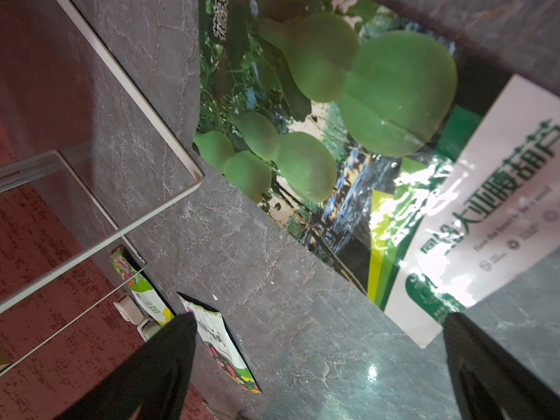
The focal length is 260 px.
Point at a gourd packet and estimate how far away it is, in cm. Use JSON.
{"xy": [350, 112], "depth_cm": 11.0}
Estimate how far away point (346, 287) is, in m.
0.17
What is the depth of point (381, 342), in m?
0.17
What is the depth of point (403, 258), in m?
0.13
